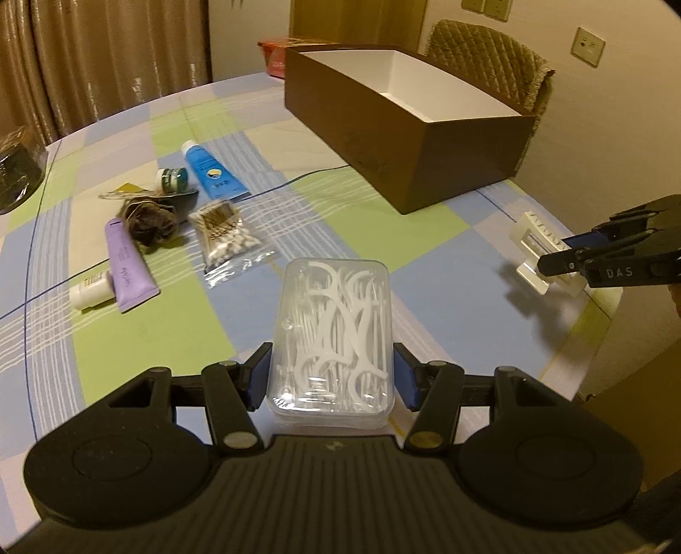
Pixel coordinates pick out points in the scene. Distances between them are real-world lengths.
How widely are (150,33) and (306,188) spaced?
1.323 meters

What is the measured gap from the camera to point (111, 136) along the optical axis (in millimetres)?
436

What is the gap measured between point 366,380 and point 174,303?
200 mm

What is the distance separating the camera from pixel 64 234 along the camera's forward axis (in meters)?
0.291

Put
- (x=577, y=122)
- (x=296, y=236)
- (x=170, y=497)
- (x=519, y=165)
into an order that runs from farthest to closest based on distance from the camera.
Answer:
(x=519, y=165)
(x=577, y=122)
(x=296, y=236)
(x=170, y=497)

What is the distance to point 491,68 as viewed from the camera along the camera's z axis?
66.4 cm

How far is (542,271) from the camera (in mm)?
222

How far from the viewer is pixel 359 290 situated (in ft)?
0.509

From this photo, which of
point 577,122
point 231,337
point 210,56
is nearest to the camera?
point 231,337

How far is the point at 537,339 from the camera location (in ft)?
0.845

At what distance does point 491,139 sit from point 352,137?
0.568ft

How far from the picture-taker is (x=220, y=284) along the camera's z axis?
0.271 meters

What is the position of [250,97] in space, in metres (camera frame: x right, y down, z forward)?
(-0.164, -0.339, 0.535)

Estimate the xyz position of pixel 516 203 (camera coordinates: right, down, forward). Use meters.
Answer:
(0.258, -0.096, 0.389)

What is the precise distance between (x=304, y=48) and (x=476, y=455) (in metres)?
0.569

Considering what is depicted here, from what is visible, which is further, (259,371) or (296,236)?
(296,236)

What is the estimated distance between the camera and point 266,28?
0.704 meters

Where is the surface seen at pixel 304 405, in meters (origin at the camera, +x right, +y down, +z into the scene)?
(-0.012, 0.054, 0.120)

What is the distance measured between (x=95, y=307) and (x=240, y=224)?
6.60 inches

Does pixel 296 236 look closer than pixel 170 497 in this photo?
No

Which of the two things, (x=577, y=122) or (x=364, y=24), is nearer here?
(x=577, y=122)

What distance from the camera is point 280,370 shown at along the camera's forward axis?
128mm

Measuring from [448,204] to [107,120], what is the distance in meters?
0.664
